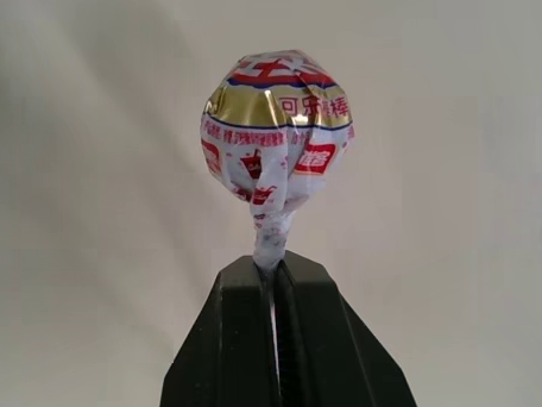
Question: Which object has the greater depth, the spot at (273, 267) or the spot at (98, 250)?
Answer: The spot at (98, 250)

Question: What is the distance between the camera and the spot at (275, 69)? No need to be exact.
Answer: 8cm

Question: Is it more than 5cm from the camera to the spot at (285, 265)?
Answer: Yes

Question: please estimate depth for the spot at (350, 333)
No need to be exact.
Answer: 7cm

Question: Checking: how far is the spot at (287, 183) from my camera right now? No need to be exact.
Answer: 9cm

Question: What's the range from the camera to the spot at (300, 54)? No need to be exact.
Answer: 9cm

Question: Straight-line distance, the spot at (275, 69) to the spot at (285, 265)? No need to be exact.
Answer: 4cm

